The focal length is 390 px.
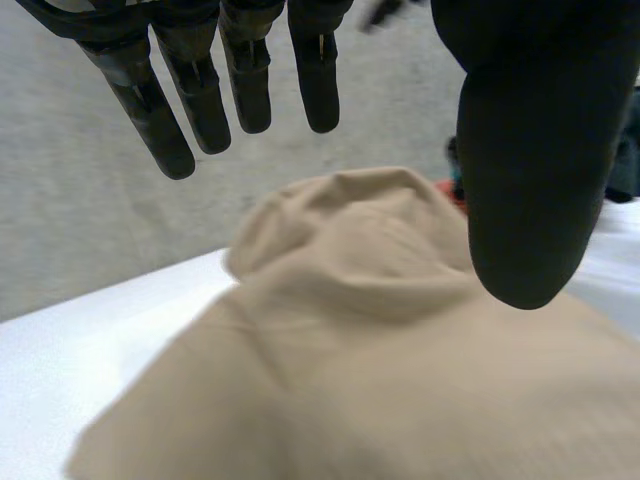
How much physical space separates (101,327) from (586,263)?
1.891 feet

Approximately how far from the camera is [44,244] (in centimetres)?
59.1

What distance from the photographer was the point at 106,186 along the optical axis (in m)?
0.624

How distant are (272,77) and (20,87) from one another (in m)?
0.397

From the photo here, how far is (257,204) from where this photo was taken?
774 mm

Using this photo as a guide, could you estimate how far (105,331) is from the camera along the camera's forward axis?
478 millimetres

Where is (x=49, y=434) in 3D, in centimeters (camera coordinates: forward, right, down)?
(31.0, -21.7, 15.3)

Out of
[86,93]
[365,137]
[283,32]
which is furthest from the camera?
[365,137]

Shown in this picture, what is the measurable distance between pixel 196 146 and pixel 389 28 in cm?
52.0

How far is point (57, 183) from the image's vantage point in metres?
0.587

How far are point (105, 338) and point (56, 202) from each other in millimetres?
263

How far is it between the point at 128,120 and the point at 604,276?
68.0 centimetres

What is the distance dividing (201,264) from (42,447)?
393 millimetres

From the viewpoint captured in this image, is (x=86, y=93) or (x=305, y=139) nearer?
(x=86, y=93)

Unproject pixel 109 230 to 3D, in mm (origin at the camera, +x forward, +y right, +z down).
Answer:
(637, -345, -21)

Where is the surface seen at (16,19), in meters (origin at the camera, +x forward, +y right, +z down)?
(0.531, -0.414, -0.305)

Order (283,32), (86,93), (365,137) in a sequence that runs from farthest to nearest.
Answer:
(365,137) → (283,32) → (86,93)

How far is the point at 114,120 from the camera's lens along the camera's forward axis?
61.4 cm

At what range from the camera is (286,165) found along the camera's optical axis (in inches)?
31.30

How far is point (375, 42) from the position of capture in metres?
0.861

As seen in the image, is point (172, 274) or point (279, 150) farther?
point (279, 150)

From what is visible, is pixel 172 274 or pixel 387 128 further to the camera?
pixel 387 128

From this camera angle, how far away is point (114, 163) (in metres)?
0.625
